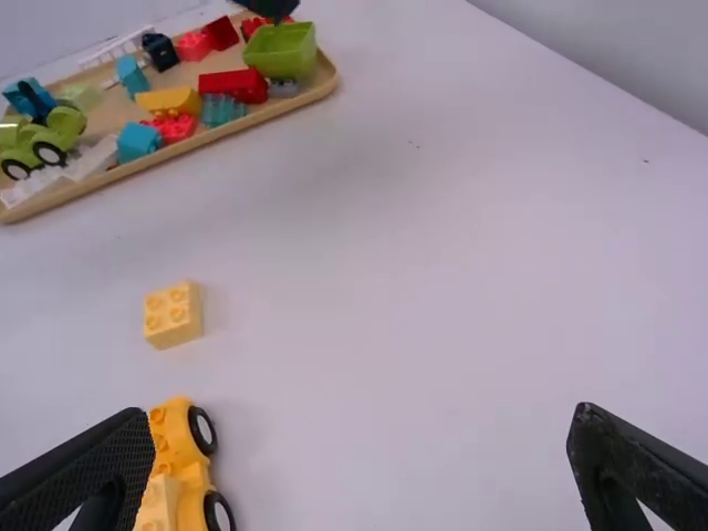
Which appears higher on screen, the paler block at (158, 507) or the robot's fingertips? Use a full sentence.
In the frame, the robot's fingertips appear higher than the paler block at (158, 507).
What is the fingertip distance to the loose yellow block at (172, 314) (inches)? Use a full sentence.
From the fingertips, the distance to the loose yellow block at (172, 314) comes to 8.6in.
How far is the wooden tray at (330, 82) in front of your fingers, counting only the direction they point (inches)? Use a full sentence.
Moving straight along its axis, the tool tip reaches the level of the wooden tray after 16.0in.
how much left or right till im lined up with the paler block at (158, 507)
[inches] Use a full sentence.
For the fingers to line up with the paler block at (158, 507), the hand should shift 3.5in to the left.
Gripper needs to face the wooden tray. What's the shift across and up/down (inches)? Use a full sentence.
You point straight at the wooden tray after moving 1.1in to the left and 2.1in up.
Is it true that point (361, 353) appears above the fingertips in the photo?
Yes.
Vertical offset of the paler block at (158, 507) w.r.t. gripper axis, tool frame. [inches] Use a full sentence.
The up/down move of the end effector in its own frame that lines it up with the paler block at (158, 507) is 4.1in down.
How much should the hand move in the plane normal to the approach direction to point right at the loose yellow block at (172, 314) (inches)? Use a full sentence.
To line the gripper up with the loose yellow block at (172, 314) in its own frame, it should move 4.7in to the left and 2.9in down.
